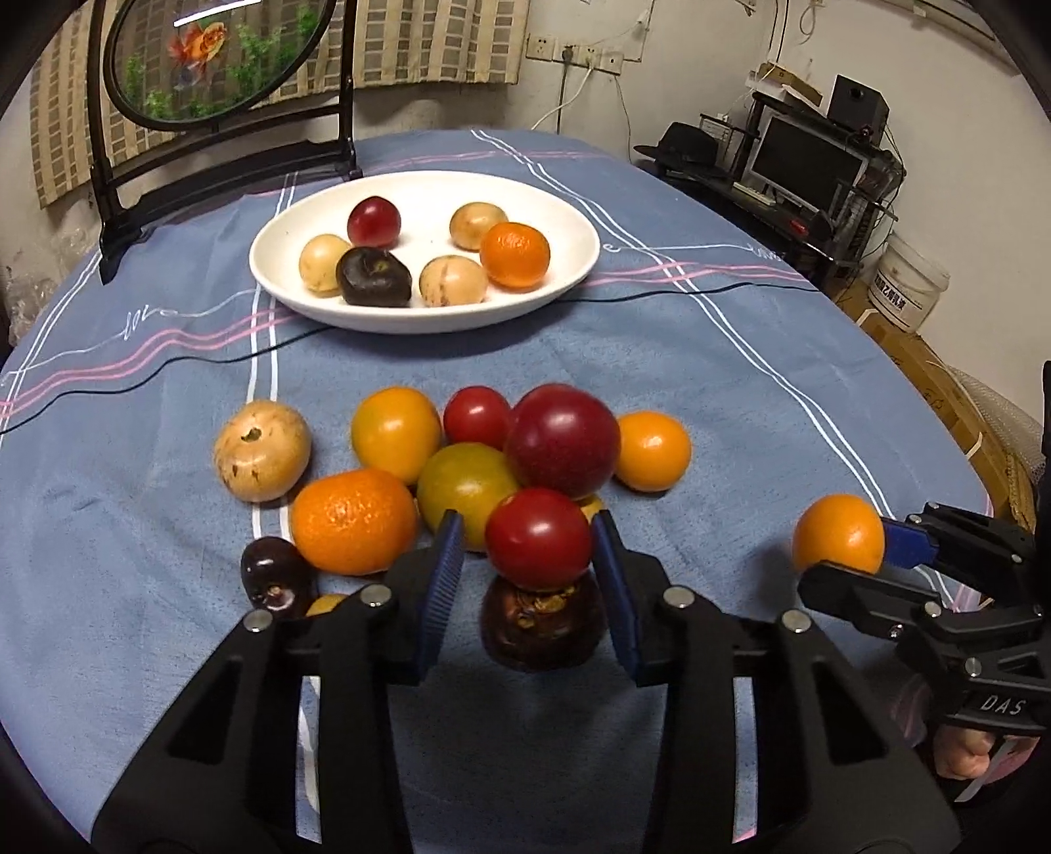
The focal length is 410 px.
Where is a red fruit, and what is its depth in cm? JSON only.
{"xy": [563, 437], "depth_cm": 12.0}
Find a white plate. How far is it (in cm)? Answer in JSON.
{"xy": [428, 200], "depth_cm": 33.0}
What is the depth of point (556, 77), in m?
0.902
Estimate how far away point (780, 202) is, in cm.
112.3
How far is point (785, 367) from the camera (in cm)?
25.0
